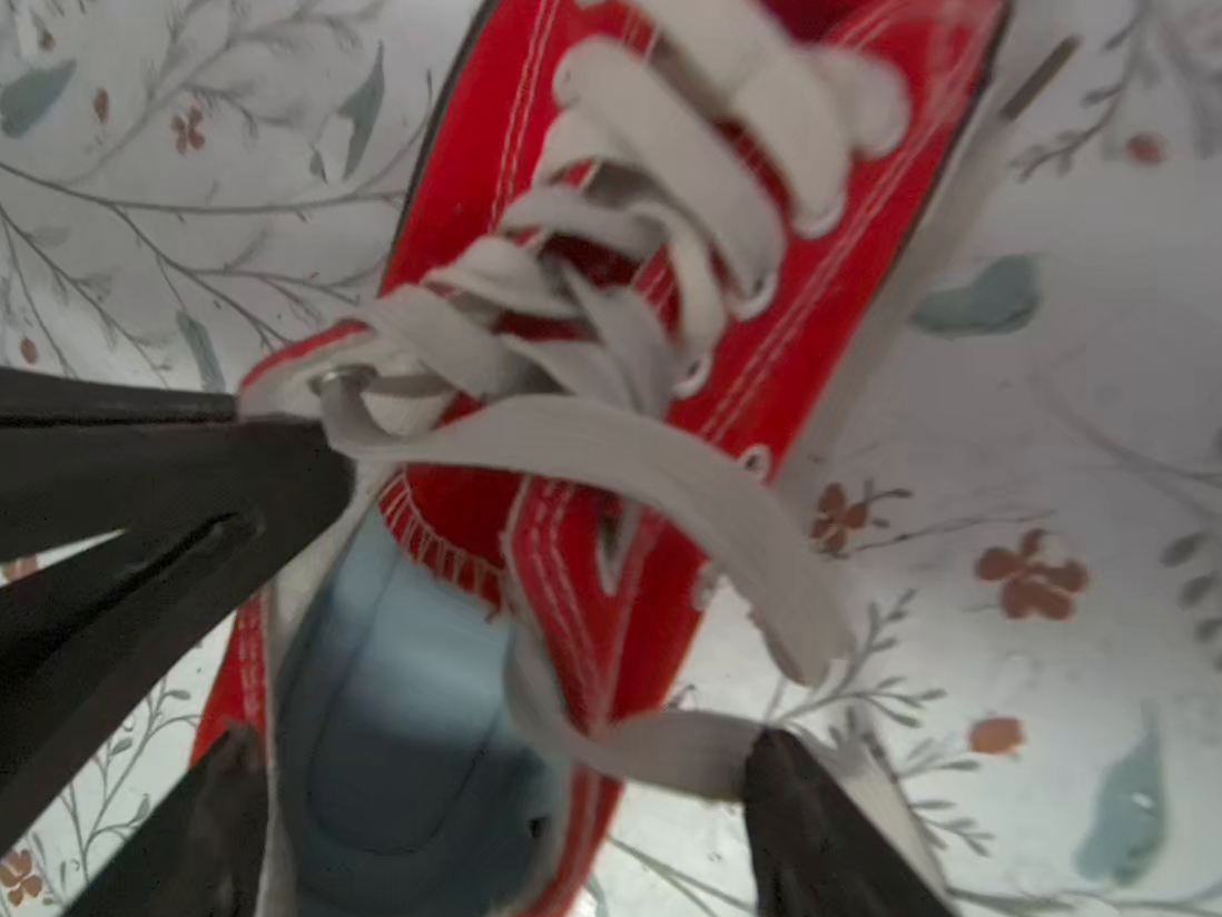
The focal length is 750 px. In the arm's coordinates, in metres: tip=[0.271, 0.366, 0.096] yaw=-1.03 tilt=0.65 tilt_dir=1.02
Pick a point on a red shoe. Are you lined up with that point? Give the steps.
Red shoe: pixel (720, 79)
Going straight down, the gripper lands at: (623, 631)
Error right in the picture: about 0.027 m
Error up in the picture: about 0.091 m
Picture right, in the arm's axes = (cos(yaw), sin(yaw)) = (cos(-1.03), sin(-1.03)) = (0.515, -0.857)
Picture up, in the arm's axes = (-sin(yaw), cos(yaw)) = (0.857, 0.515)
Move = error right * picture right + error up * picture up = 0.027 * (0.515, -0.857) + 0.091 * (0.857, 0.515) = (0.092, 0.024) m
New position = tip + move = (0.271, 0.366) + (0.092, 0.024) = (0.363, 0.390) m
Length of the move = sqrt(0.092^2 + 0.024^2) = 0.095 m
Lined up (within 0.02 m)? 0.095 >= 0.02, so no
